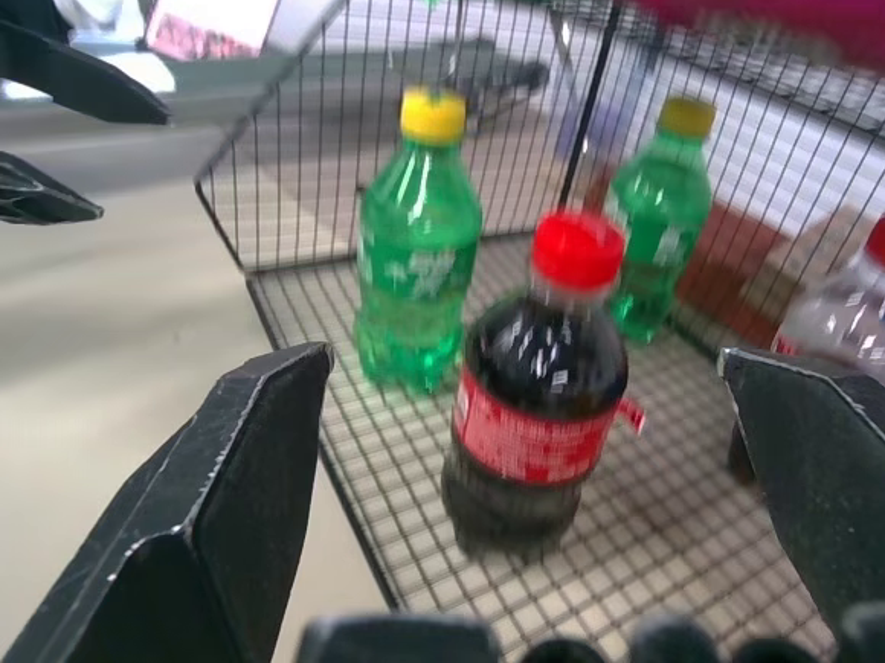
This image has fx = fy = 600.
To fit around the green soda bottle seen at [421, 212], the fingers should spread 5.6 cm.
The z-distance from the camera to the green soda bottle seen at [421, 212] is 27.7 cm.
